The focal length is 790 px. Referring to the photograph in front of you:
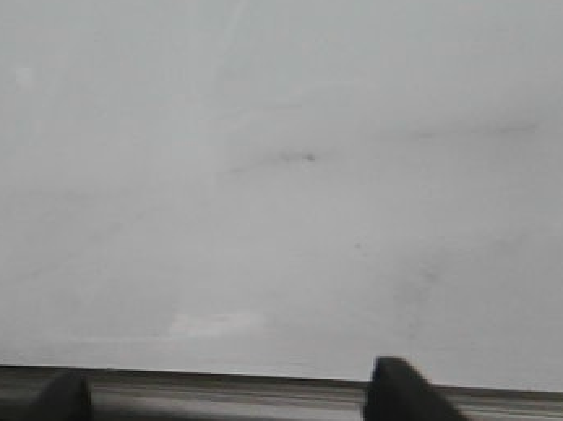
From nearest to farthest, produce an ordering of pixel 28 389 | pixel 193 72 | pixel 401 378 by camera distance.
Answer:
1. pixel 401 378
2. pixel 193 72
3. pixel 28 389

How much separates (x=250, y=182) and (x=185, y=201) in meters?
0.03

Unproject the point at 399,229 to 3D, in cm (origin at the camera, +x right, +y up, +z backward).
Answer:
(4.5, -0.7, -30.9)

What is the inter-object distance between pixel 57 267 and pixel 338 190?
0.505 feet

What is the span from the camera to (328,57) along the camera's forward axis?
32.1 centimetres

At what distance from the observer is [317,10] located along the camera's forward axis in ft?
1.06

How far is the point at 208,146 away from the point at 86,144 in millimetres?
70

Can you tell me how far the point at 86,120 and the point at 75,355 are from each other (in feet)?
0.38

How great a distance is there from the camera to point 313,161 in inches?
12.76

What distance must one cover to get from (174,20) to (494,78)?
14.4 centimetres

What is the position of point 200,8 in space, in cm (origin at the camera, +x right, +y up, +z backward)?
(-3.6, 8.9, -34.8)

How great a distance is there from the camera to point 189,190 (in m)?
0.35

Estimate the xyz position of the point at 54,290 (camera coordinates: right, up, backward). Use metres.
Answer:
(-0.113, -0.040, -0.388)

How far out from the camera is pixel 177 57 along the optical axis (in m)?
0.35

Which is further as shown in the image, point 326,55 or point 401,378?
point 326,55

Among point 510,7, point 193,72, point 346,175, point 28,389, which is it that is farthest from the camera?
point 28,389

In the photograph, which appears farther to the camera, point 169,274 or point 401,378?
point 169,274

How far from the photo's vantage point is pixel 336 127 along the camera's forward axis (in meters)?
0.32

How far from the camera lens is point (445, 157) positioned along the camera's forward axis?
0.986 ft

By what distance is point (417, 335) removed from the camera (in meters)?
0.31

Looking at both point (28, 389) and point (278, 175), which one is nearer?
point (278, 175)

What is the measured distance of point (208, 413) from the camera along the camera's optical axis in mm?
344

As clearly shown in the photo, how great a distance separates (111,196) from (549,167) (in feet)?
0.64
